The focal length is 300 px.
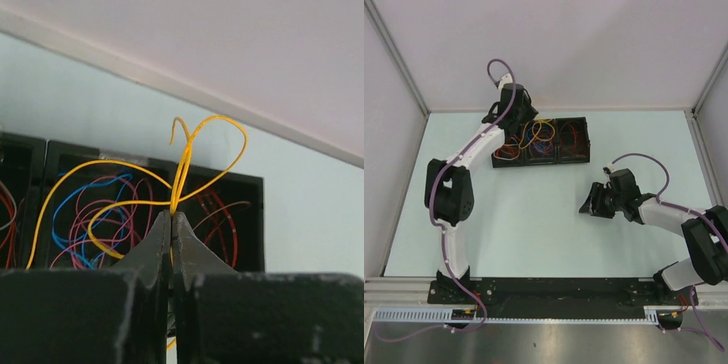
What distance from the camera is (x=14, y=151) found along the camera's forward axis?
0.23 metres

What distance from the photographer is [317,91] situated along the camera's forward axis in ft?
1.39

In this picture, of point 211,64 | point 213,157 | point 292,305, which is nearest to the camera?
point 292,305

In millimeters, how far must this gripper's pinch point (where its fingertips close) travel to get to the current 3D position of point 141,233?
180

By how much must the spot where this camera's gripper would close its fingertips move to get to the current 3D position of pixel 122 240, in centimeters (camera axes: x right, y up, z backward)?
(-5.8, -4.5, -16.5)

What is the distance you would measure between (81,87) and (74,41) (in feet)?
0.20

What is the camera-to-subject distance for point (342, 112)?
478 millimetres

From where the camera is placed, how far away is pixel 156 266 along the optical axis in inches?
3.20

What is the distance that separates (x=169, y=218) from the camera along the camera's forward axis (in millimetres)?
134

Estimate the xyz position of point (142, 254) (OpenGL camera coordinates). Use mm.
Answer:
(-12, -22, -91)

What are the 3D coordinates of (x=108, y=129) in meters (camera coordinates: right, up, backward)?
(-0.087, 0.063, -0.346)

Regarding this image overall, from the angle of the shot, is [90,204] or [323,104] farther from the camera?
[323,104]

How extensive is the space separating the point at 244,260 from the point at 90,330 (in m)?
0.34

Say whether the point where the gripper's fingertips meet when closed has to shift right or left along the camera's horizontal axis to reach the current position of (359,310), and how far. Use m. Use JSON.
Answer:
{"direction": "right", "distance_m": 0.025}

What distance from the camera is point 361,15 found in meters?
0.29

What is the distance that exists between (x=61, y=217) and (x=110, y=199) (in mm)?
55

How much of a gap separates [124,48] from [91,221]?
216 mm

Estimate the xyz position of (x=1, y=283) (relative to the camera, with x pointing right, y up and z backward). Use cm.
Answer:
(-2.0, -1.1, -3.2)

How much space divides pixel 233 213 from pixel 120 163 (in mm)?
168

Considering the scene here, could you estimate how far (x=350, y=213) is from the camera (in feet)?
1.98

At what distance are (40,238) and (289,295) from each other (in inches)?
8.70

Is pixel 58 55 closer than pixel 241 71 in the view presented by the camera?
Yes

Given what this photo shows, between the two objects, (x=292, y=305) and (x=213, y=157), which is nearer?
(x=292, y=305)

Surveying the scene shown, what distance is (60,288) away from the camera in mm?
32

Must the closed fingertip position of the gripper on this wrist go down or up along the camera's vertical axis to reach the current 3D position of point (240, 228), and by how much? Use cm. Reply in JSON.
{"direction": "down", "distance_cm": 3.8}

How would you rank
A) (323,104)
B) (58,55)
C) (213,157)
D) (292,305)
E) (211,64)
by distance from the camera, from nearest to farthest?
(292,305), (58,55), (211,64), (213,157), (323,104)

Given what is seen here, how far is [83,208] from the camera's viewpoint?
29.9 cm
